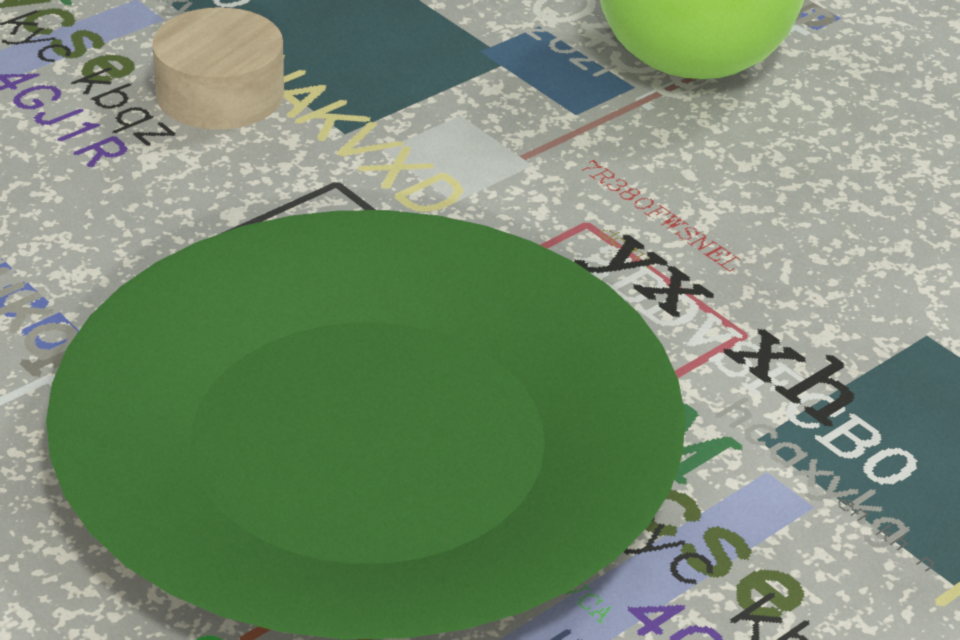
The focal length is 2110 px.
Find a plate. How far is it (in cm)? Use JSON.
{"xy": [365, 424], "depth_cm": 57.7}
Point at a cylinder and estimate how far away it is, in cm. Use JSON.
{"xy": [218, 68], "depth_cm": 68.0}
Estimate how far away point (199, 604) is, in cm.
50.7
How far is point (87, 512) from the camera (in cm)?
52.9
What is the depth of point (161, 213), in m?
0.65
